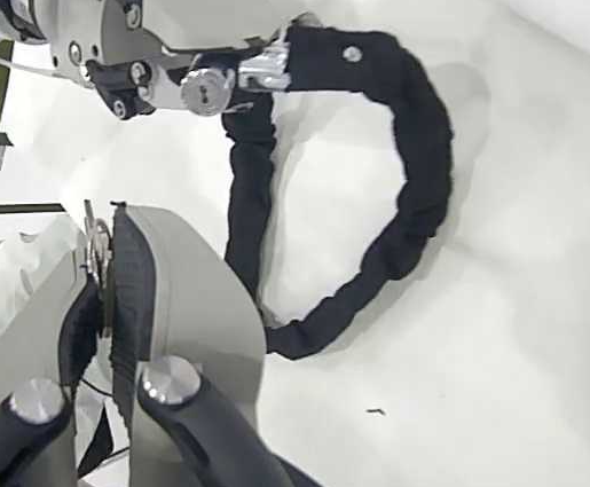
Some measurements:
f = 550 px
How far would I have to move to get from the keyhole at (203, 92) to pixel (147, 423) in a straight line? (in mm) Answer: Approximately 151 mm.
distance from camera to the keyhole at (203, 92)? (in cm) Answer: Approximately 20.8 cm.
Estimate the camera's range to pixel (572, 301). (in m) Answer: Approximately 0.275 m.
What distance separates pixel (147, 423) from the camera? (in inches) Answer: Approximately 3.4 in.
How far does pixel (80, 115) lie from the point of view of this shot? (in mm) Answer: Approximately 512 mm.
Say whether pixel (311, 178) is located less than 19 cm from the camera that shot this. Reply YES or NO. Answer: NO.
